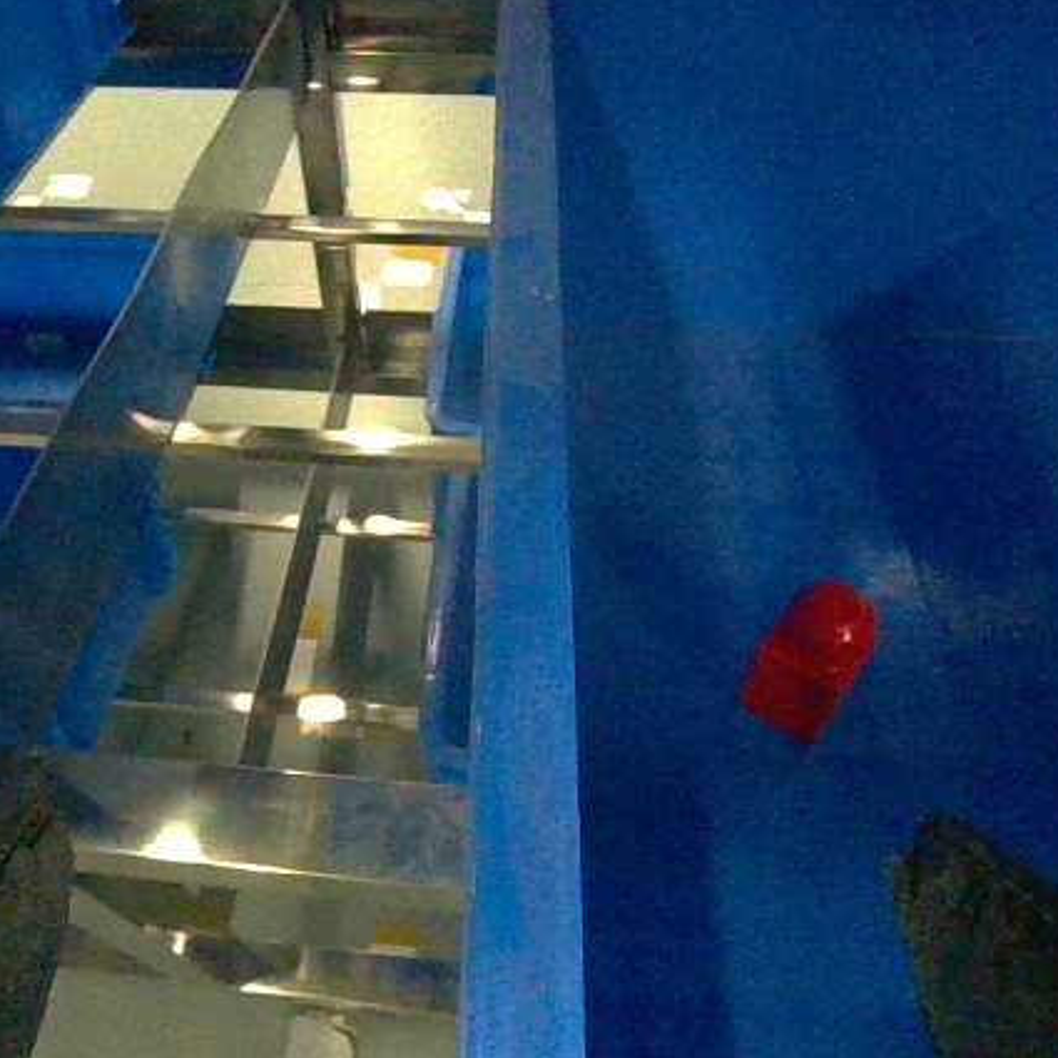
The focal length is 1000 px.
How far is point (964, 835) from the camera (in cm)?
9.2
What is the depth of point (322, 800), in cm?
36.3
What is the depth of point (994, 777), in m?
0.35
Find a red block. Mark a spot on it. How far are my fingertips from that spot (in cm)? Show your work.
Where the fingertips would meet: pixel (482, 834), depth ≈ 10.1 cm
Red block: pixel (810, 658), depth ≈ 33.1 cm
Forward = object depth - fingertip depth = 33.1 - 10.1 = 23.0 cm
Right of the fingertips ≈ 12.9 cm
Down from the fingertips ≈ -0.6 cm
Straight-line distance = √(forward² + right² + down²) = √(23.0² + 12.9² + (-0.6)²) = 26.4 cm
